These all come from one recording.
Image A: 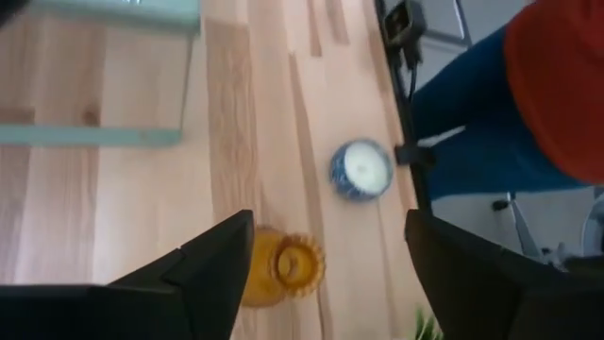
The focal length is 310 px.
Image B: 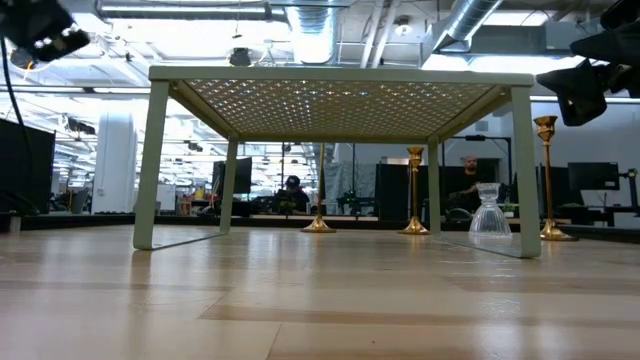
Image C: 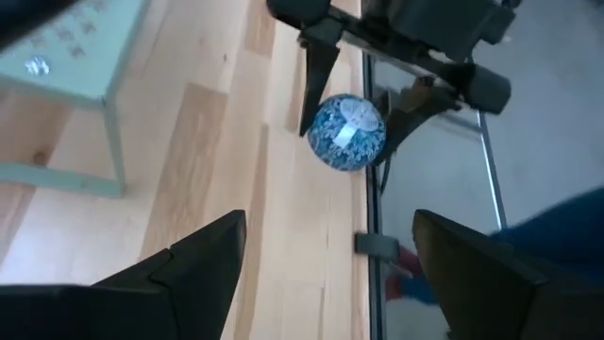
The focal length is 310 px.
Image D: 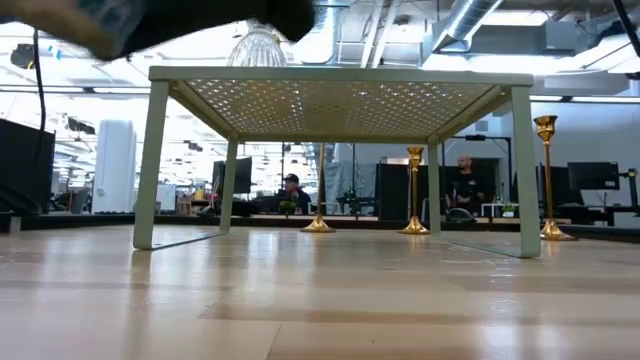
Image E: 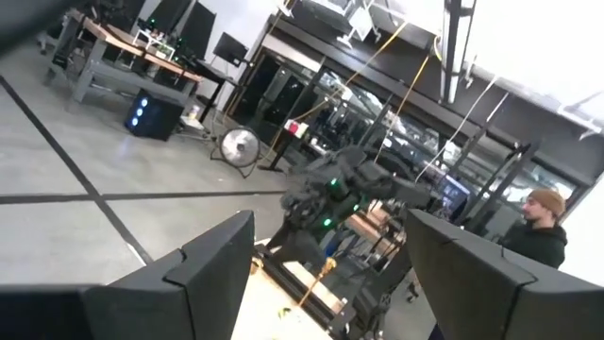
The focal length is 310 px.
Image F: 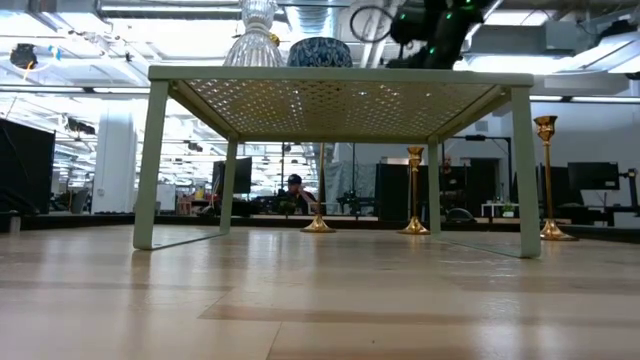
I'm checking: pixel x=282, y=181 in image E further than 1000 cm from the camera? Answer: no
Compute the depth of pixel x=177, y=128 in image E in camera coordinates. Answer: 432.0 cm
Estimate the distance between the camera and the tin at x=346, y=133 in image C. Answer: 23.5 cm
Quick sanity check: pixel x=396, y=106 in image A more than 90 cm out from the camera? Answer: no
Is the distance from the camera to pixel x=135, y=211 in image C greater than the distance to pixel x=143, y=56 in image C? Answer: no
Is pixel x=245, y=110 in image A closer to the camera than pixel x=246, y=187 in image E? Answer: yes
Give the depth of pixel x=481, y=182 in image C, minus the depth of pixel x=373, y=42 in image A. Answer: 125.9 cm
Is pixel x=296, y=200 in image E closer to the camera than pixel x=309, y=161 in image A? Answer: no
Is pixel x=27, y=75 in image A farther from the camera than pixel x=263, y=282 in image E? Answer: no
